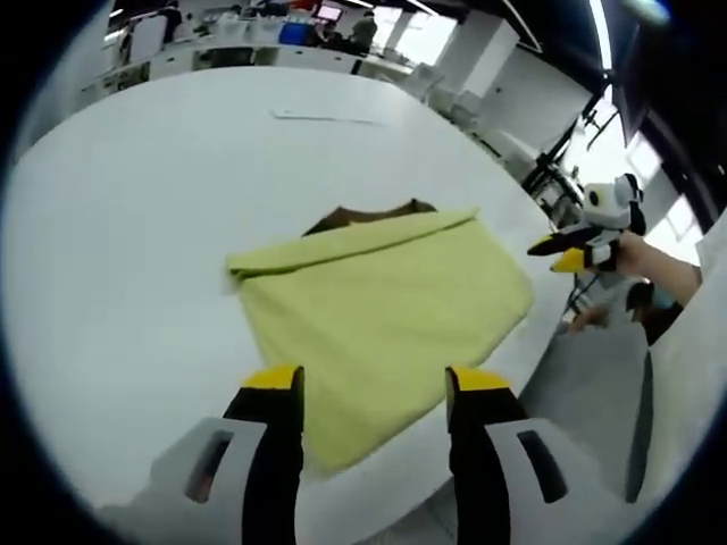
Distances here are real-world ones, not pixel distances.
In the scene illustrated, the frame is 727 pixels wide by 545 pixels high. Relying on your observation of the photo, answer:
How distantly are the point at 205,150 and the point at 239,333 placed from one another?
0.278 meters

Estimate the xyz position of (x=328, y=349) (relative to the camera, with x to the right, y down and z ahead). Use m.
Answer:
(-0.033, 0.061, 0.172)

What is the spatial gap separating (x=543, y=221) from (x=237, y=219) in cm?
75.7

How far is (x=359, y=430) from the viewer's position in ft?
0.457

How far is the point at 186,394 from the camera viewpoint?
114mm

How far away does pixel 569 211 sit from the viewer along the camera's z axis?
60.33 inches

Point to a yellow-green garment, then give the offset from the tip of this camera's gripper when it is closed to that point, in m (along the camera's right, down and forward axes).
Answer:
(381, 307), offset (0.009, -0.016, 0.087)

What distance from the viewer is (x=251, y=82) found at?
0.470 metres

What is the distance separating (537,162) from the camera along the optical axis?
0.769m

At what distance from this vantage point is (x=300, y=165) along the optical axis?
0.986ft

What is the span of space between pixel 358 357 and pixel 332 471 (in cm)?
9.3

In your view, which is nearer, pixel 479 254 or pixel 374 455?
pixel 374 455

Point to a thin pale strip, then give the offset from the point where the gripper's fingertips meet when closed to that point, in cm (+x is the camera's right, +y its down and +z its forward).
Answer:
[312,116], offset (-12.2, -36.3, 29.0)

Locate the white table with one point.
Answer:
[125, 239]

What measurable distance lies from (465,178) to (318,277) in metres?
0.434

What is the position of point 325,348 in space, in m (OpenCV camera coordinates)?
(-0.036, 0.060, 0.172)

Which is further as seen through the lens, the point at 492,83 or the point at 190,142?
the point at 492,83

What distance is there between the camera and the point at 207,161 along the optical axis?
24.3 centimetres

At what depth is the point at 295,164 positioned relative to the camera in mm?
299

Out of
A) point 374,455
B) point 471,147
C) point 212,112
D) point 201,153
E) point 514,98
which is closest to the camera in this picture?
point 374,455

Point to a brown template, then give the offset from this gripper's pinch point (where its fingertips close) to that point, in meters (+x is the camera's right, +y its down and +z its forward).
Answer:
[369,214], offset (-0.002, -0.115, 0.160)
